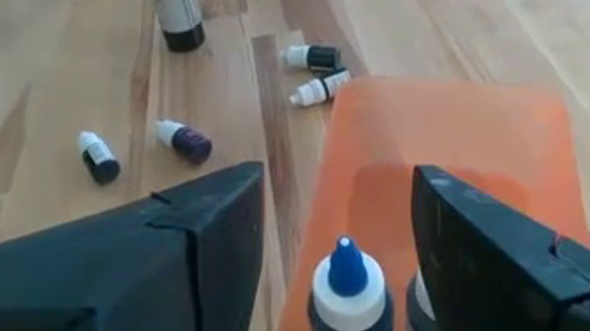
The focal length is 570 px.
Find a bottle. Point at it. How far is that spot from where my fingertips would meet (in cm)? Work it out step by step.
Where the fingertips would meet: at (348, 186), depth ≈ 10.9 cm
Bottle: at (347, 301), depth ≈ 20.3 cm
Ahead = object depth - fingertip depth = 20.3 - 10.9 = 9.4 cm
Right of the fingertips ≈ 0.9 cm
Down from the fingertips ≈ 5.7 cm
Total distance = √(ahead² + right² + down²) = √(9.4² + 0.9² + 5.7²) = 11.0 cm
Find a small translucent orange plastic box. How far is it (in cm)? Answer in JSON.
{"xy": [481, 131], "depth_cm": 33.1}
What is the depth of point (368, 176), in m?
0.362
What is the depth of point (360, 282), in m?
0.201
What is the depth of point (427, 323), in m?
0.211
